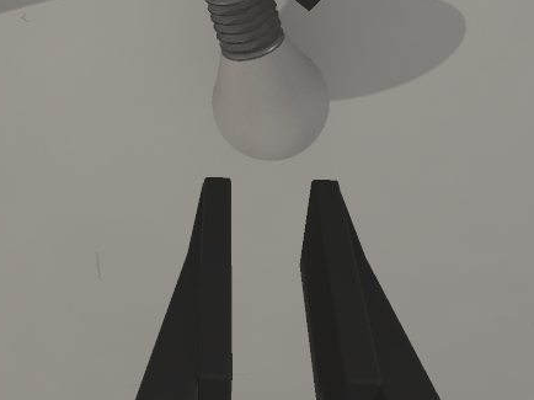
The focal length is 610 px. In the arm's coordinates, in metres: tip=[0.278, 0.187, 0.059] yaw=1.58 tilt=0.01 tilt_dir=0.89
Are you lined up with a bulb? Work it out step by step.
Bulb: at (262, 73)
Going straight down, the gripper lands at: (256, 100)
Error right in the picture ~ 0.001 m
Error up in the picture ~ 0.007 m
Picture right, in the arm's axes = (cos(yaw), sin(yaw)) = (cos(1.58), sin(1.58)) = (-0.009, 1.000)
Picture up, in the arm's axes = (-sin(yaw), cos(yaw)) = (-1.000, -0.009)
Move = error right * picture right + error up * picture up = 0.001 * (-0.009, 1.000) + 0.007 * (-1.000, -0.009) = (-0.007, 0.001) m
New position = tip + move = (0.278, 0.187) + (-0.007, 0.001) = (0.271, 0.188) m
Length of the move = sqrt((-0.007)**2 + 0.001**2) = 0.007 m
Lined up (within 0.02 m)? 0.007 < 0.02, so yes
